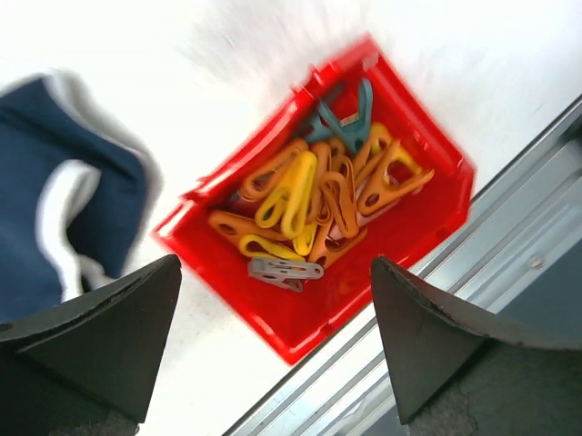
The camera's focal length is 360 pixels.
If the arm was aimed at the teal clip @ (355, 133) but stopped at the orange clip @ (257, 185), on which side of its target did it miss, left or right? Answer in JSON.

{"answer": "left"}

If an outpainting tool extended the scene outward past the teal clip @ (355, 133), away from the orange clip @ (257, 185), which border would grow, right or left? Answer in JSON.

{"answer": "right"}

If this image loads line by line from the top down, which of the yellow clip @ (271, 250) or the teal clip @ (355, 133) appears on screen first? Answer in JSON.

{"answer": "the teal clip"}

